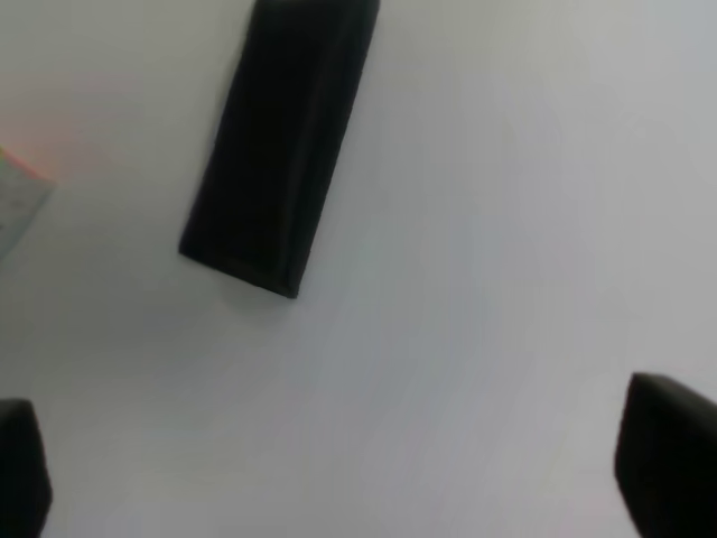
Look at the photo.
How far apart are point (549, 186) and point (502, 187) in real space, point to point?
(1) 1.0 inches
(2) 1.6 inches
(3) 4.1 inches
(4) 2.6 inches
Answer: (1)
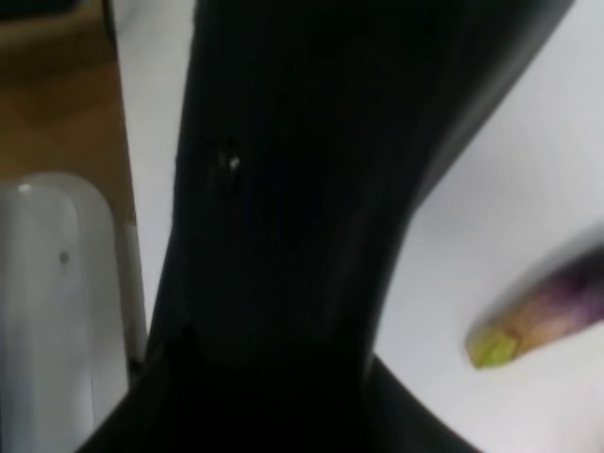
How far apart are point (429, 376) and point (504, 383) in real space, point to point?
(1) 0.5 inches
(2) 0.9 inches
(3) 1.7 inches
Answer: (3)
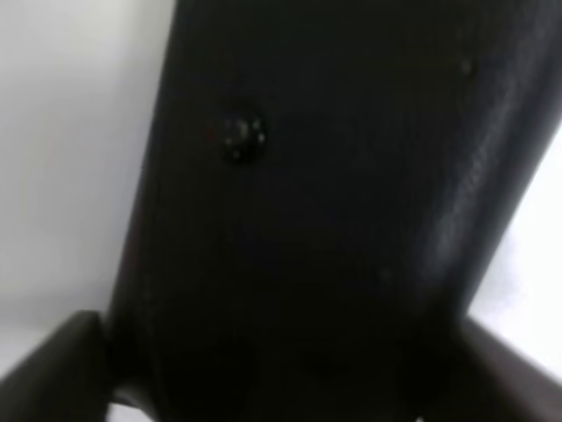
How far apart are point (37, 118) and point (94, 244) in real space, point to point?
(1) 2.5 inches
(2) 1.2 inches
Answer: (2)
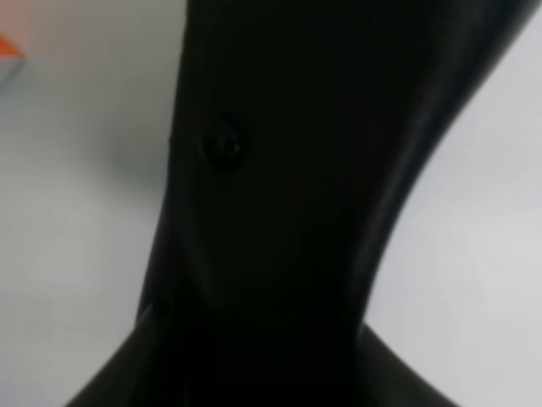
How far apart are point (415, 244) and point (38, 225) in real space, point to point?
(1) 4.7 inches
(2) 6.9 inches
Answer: (2)
